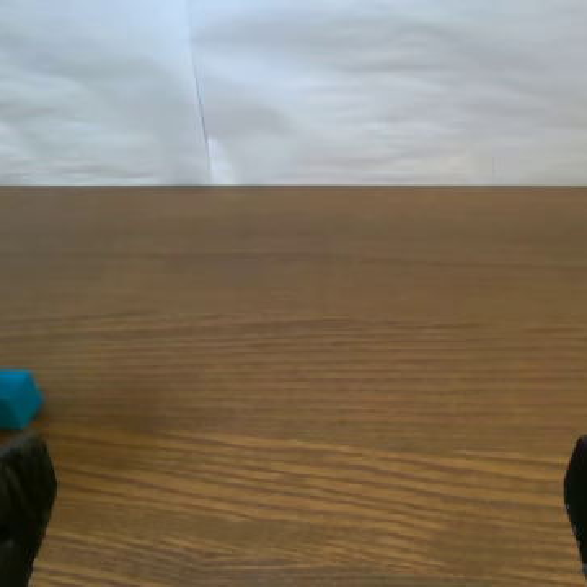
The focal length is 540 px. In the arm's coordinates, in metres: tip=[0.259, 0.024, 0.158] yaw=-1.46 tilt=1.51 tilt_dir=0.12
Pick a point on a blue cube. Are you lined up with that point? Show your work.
Blue cube: at (7, 398)
Where the gripper would land if lowered straight down: below the picture
Offset right in the picture ~ -0.200 m
Offset up in the picture ~ 0.175 m
Picture right, in the arm's axes = (cos(yaw), sin(yaw)) = (cos(-1.46), sin(-1.46)) = (0.111, -0.994)
Picture up, in the arm's axes = (-sin(yaw), cos(yaw)) = (0.994, 0.111)
Move = offset right * picture right + offset up * picture up = -0.200 * (0.111, -0.994) + 0.175 * (0.994, 0.111) = (0.152, 0.218) m
Goal = tip + move = (0.259, 0.024) + (0.152, 0.218) = (0.411, 0.242) m
Distance to move = sqrt(0.152**2 + 0.218**2) = 0.266 m
Lined up (within 0.02 m)? 0.266 >= 0.02, so no
